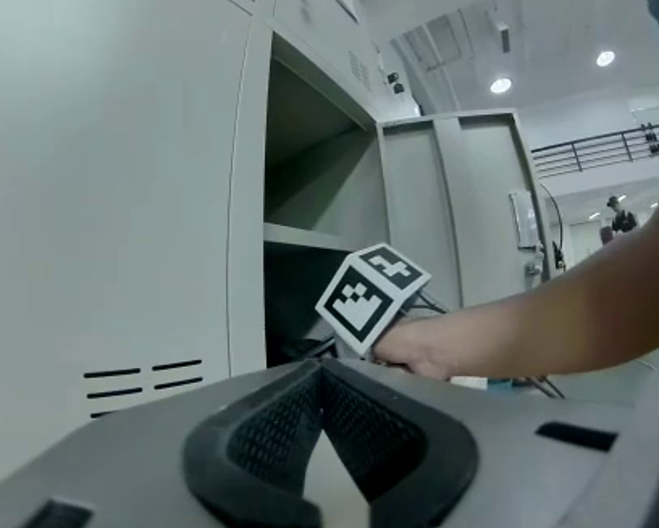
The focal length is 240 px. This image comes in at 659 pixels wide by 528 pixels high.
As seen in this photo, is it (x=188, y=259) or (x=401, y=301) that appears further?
(x=401, y=301)

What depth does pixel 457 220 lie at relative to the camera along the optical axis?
0.355m

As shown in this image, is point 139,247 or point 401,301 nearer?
point 139,247

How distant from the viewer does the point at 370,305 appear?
0.664ft

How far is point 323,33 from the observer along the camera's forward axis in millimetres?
282

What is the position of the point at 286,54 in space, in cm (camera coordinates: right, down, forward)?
(-4.9, -25.3, 22.8)

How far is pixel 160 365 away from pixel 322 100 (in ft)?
1.260

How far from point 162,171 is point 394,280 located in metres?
0.187

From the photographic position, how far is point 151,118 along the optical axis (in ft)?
0.359

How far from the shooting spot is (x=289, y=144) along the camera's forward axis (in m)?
0.480

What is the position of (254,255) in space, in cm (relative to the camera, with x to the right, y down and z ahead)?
(-5.4, -0.5, 17.0)

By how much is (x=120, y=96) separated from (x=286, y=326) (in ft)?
1.636

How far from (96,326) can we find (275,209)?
509mm

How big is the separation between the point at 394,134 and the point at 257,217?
0.341 meters

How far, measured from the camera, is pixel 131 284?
0.105 m

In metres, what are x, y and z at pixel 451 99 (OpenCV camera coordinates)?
(2.834, -3.627, 4.467)

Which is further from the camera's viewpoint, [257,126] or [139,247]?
[257,126]

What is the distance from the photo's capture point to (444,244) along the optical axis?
1.188ft

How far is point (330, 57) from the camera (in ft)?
0.946

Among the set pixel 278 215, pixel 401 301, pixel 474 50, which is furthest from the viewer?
pixel 474 50

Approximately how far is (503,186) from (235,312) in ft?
1.395

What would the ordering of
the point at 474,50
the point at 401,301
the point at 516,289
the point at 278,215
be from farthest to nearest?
the point at 474,50, the point at 278,215, the point at 516,289, the point at 401,301

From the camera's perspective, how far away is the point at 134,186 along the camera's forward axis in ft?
0.348
